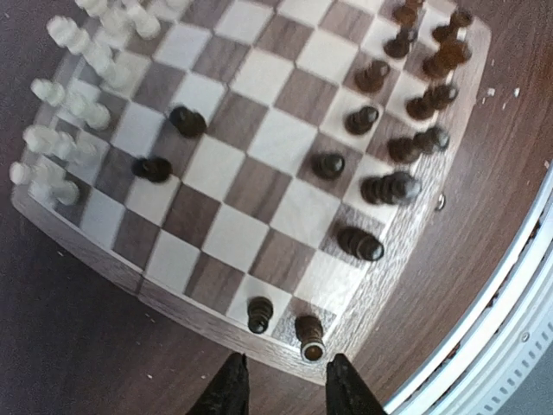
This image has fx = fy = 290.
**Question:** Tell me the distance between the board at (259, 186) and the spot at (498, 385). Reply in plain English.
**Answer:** Around 28.2 centimetres, point to point.

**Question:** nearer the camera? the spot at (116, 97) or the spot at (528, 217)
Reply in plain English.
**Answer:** The spot at (116, 97) is closer.

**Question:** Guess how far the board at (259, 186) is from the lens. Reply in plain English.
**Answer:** 16.2 centimetres from the camera.

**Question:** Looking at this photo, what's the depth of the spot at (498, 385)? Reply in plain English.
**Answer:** 19.2 centimetres, roughly.

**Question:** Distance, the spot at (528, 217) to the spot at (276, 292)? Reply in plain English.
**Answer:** Around 21.4 centimetres.

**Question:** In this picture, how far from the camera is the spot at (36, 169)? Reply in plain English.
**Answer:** 15.1 centimetres.

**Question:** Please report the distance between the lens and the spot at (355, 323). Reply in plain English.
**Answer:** 16.7 centimetres from the camera.

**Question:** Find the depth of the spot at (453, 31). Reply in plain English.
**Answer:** It's 13.7 centimetres away.

